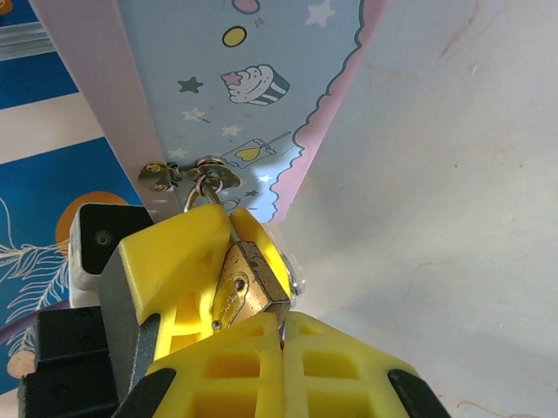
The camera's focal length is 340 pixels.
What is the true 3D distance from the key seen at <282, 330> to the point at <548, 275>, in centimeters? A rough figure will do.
8
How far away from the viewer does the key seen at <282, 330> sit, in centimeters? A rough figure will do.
8
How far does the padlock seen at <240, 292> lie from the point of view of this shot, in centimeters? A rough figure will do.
10
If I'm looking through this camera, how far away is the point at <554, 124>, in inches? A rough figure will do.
3
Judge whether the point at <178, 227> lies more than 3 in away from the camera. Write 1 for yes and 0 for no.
1
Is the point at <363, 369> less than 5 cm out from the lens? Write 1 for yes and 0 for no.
0
